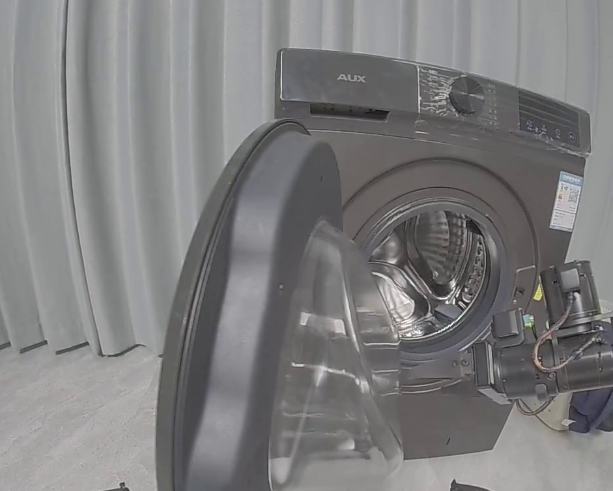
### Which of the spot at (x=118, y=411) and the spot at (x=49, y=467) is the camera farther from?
That's the spot at (x=118, y=411).

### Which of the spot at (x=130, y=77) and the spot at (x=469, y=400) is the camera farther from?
That's the spot at (x=130, y=77).

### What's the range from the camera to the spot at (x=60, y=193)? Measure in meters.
Around 0.963 metres.

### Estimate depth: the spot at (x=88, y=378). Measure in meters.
0.954 metres from the camera.

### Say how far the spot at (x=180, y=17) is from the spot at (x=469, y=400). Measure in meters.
approx 1.265 metres

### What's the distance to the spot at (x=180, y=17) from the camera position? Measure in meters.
0.887 metres or so.

